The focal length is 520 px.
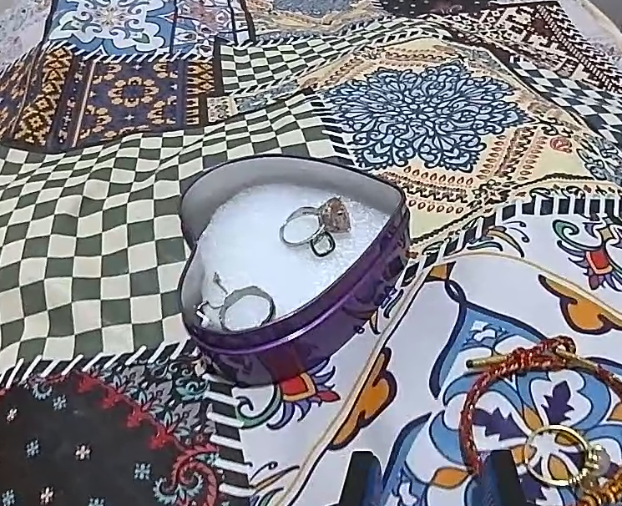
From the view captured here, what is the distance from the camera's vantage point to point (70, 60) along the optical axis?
38.4cm

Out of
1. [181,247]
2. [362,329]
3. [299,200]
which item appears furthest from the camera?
[181,247]

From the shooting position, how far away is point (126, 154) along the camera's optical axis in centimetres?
31.3

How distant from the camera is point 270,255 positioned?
0.213 m

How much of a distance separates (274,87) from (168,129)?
9.2 cm

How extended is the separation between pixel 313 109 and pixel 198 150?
0.077m

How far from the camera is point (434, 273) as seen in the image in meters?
0.207

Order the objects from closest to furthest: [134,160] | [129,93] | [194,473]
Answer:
[194,473]
[134,160]
[129,93]

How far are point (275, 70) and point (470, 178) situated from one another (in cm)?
24.3

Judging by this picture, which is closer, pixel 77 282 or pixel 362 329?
pixel 362 329

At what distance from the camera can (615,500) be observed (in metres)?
0.112

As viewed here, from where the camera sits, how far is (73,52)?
0.392 metres

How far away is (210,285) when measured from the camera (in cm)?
21.0

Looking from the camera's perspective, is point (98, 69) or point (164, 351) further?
point (98, 69)

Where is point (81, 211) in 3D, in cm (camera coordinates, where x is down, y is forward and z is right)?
(-2.7, 26.5, -12.8)

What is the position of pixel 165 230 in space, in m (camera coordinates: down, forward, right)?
(-0.013, 0.256, -0.074)

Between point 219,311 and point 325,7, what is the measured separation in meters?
0.515

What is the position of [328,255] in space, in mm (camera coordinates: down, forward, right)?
(1, 204, 7)

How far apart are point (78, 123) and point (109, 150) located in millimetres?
64

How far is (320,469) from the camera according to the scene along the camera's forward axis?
154 millimetres

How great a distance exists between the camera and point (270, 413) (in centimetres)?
18.6

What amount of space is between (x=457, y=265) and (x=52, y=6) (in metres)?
0.486

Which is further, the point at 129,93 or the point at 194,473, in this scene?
the point at 129,93
